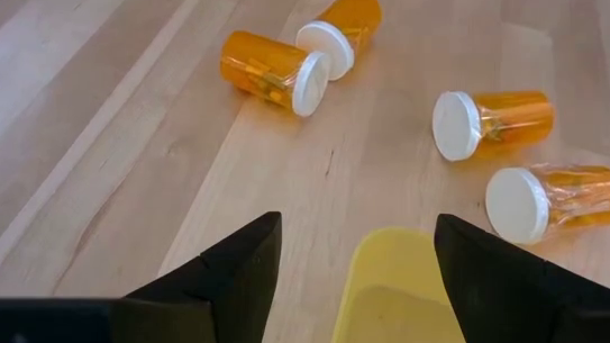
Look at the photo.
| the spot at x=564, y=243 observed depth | 0.23 m. |
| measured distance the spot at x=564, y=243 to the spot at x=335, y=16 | 0.22 m. |
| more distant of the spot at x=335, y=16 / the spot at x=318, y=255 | The spot at x=335, y=16. |
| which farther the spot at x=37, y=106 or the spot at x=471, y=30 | The spot at x=471, y=30. |
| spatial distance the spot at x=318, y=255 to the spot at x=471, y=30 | 0.25 m. |
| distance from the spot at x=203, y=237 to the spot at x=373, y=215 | 0.11 m. |
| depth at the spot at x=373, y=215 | 0.23 m. |
